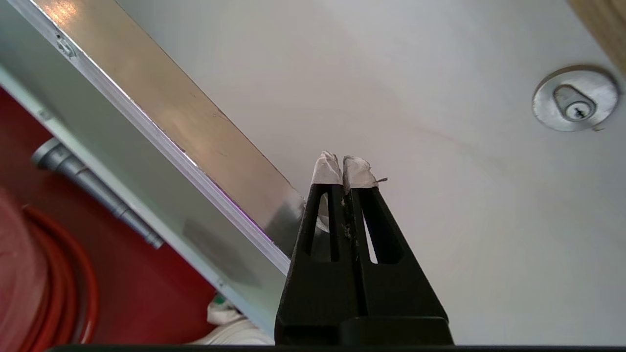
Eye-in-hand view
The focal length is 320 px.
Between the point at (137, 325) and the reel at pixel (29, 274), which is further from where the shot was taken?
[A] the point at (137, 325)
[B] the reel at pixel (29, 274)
A
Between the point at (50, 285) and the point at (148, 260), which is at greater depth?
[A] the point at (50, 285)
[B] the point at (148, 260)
B
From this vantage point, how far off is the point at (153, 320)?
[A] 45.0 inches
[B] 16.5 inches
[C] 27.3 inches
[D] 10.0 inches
C
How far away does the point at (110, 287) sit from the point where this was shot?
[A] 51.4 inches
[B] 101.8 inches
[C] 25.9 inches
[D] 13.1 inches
C
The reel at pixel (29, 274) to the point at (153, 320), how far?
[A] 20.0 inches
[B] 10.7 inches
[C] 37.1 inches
B
